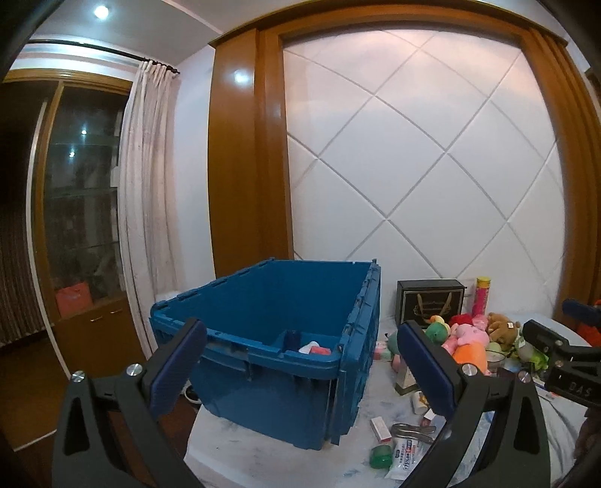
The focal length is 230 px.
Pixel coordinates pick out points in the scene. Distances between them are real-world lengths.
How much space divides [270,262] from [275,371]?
0.579 metres

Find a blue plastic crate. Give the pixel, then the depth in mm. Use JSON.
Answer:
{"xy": [286, 398], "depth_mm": 315}

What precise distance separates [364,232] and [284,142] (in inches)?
22.12

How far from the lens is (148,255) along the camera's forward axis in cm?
124.9

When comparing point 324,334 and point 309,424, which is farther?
point 324,334

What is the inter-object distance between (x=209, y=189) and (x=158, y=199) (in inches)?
23.83

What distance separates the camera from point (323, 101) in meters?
0.946

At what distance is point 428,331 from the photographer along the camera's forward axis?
61.5 centimetres

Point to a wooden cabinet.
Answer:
[94,323]

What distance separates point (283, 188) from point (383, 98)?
65.0cm

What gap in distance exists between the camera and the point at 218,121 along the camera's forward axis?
1010 millimetres

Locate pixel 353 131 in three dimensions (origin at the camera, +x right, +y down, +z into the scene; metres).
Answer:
(0.244, -0.566, 0.931)

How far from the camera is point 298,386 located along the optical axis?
294mm

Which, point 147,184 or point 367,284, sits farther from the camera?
point 147,184

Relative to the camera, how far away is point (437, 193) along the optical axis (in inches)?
33.27

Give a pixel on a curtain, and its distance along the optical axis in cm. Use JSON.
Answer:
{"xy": [147, 195], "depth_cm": 122.0}

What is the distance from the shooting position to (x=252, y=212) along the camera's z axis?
3.366 ft

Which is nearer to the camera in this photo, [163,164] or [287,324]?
[287,324]

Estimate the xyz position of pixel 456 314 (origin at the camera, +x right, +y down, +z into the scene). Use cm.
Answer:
(63.7, 24.6, 76.5)

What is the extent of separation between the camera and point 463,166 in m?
0.770
